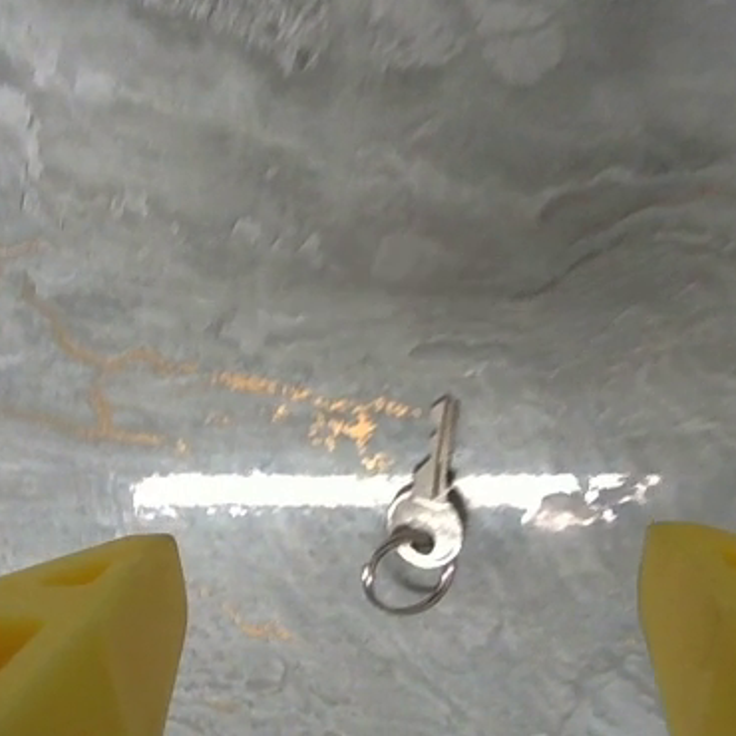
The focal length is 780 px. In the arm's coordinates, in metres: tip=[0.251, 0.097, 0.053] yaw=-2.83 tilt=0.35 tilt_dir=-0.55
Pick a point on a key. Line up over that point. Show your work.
Key: at (436, 480)
Where the gripper would land: (466, 435)
Gap right in the picture: about -0.005 m
Gap up in the picture: about -0.009 m
Picture right, in the arm's axes = (cos(yaw), sin(yaw)) = (cos(-2.83), sin(-2.83)) = (-0.952, -0.307)
Picture up, in the arm's axes = (-sin(yaw), cos(yaw)) = (0.307, -0.952)
Move = gap right * picture right + gap up * picture up = -0.005 * (-0.952, -0.307) + (-0.009) * (0.307, -0.952) = (0.002, 0.010) m
New position = tip + move = (0.251, 0.097) + (0.002, 0.010) = (0.253, 0.107) m
Distance to move = sqrt(0.002^2 + 0.010^2) = 0.010 m
Lined up to begin with (within 0.02 m)? 0.010 < 0.02, so yes
